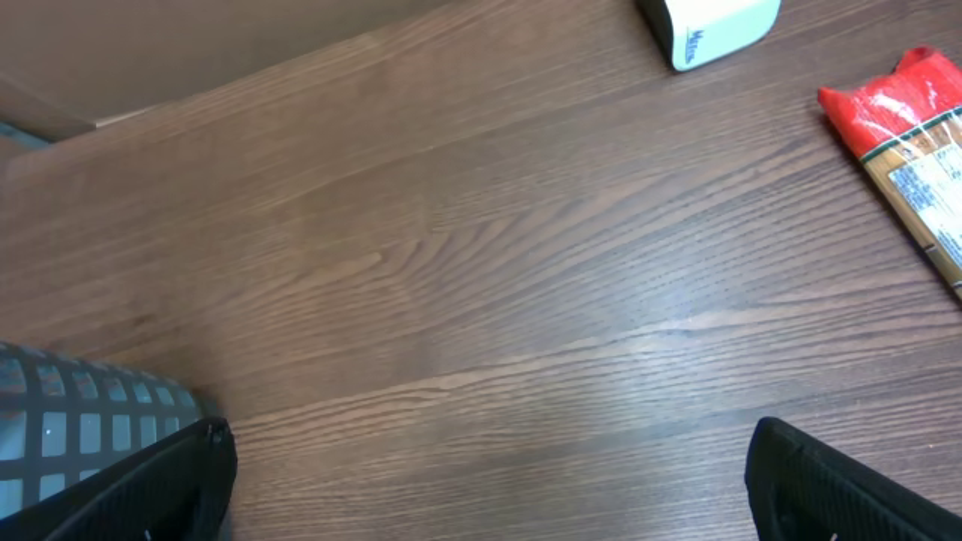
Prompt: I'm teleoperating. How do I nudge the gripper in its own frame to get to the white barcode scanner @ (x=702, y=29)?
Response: 17.6cm to the right, 7.6cm up and 36.6cm forward

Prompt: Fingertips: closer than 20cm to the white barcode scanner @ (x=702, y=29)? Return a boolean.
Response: False

